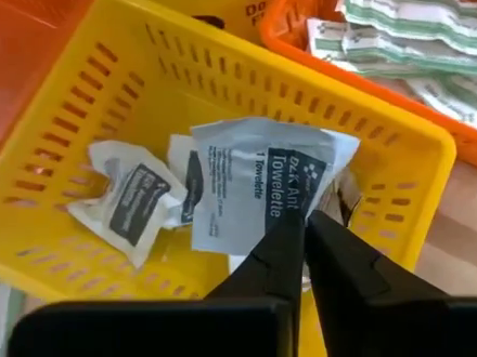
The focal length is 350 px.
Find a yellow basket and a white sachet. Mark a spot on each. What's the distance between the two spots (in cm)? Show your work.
Yellow basket: pixel (155, 75), depth ≈ 18.0 cm
White sachet: pixel (136, 209), depth ≈ 16.7 cm
Gap in the image plane ≈ 6.7 cm
Depth gap = 18.0 − 16.7 = 1.3 cm
Distance = √(gap in the image plane² + depth gap²) = √(6.7² + 1.3²) = 6.8 cm
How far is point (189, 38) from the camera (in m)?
0.14
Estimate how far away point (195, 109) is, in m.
0.18
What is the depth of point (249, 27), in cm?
15.8
